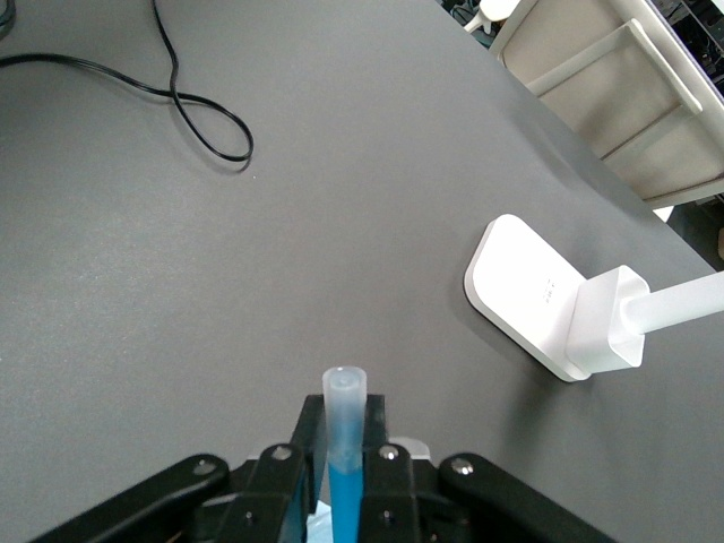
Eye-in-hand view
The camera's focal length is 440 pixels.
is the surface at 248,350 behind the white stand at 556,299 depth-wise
no

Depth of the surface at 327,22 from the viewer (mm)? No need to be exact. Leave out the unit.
455

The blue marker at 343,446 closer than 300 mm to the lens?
yes

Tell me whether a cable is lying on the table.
Yes, there is one.

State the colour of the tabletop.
The tabletop is grey.

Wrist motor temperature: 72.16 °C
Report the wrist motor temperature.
72.16 °C

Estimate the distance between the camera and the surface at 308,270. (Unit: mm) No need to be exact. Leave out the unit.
350

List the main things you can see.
Grey table, black cable, white stand-like object, blue tube, black gripper, pale chair

